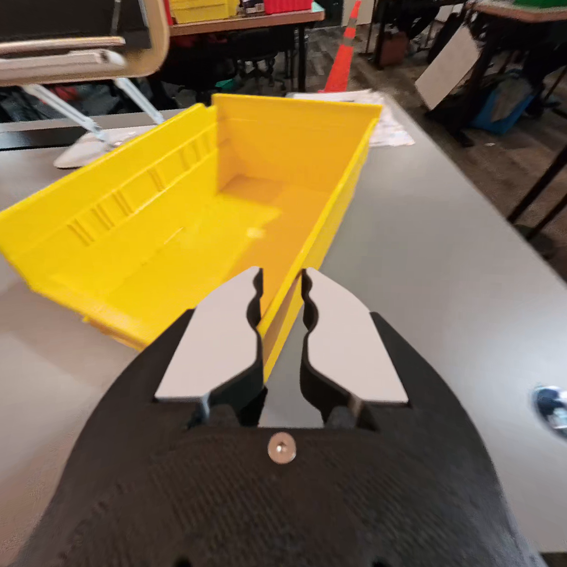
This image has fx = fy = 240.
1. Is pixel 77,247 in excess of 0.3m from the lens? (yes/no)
no
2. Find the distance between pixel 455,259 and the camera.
0.248m
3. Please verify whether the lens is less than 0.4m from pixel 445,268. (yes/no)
yes
